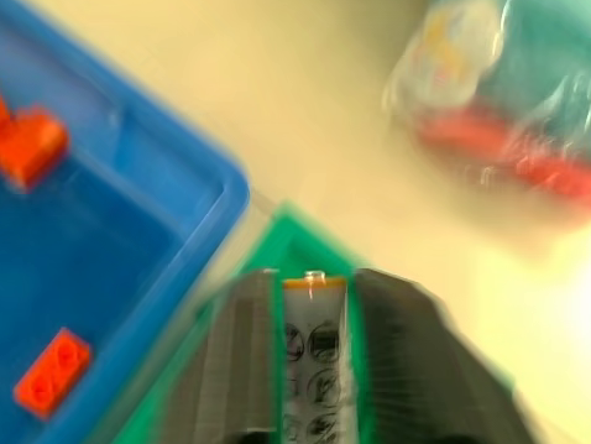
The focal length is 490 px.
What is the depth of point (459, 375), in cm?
6.6
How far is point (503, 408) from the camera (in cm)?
6.4
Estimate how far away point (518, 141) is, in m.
0.296
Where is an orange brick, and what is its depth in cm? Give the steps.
Position in the image: (47, 382)
Opposite edges: (27, 408), (81, 339)
Apparent span = √((81 - 27)² + (408 - 339)²) = 88 px
Real span ≈ 3.3 cm
Distance from the camera = focal length · real span / apparent span = 490 · 3.3 / 88 = 18.4 cm
